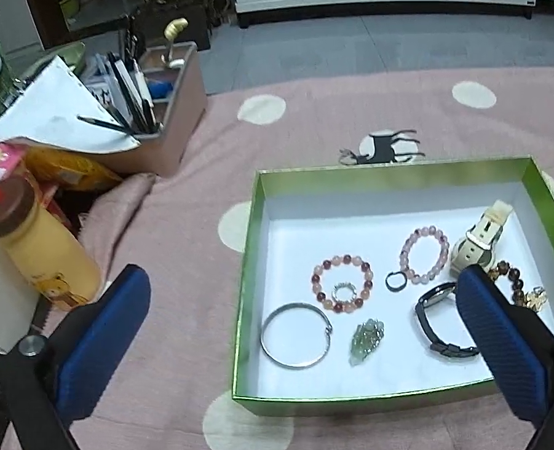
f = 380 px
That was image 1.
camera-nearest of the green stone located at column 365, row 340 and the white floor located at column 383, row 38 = The green stone
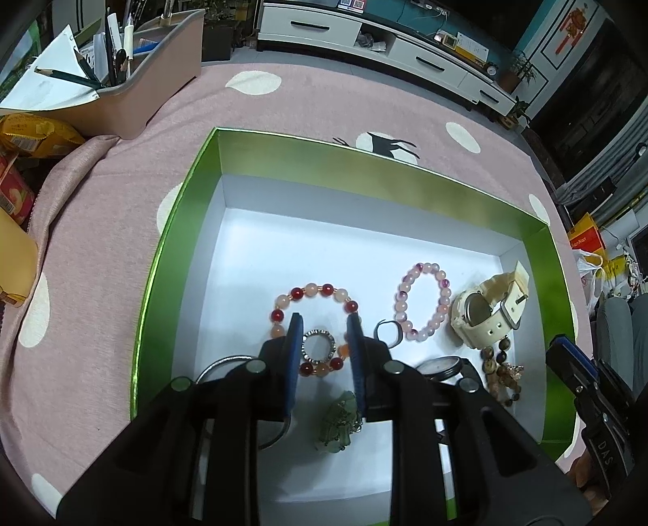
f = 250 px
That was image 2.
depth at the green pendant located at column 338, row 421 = 11.8 cm
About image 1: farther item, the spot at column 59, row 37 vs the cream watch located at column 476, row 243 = The spot at column 59, row 37
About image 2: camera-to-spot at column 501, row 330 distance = 12.6 cm
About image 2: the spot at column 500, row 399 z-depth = 15.3 cm
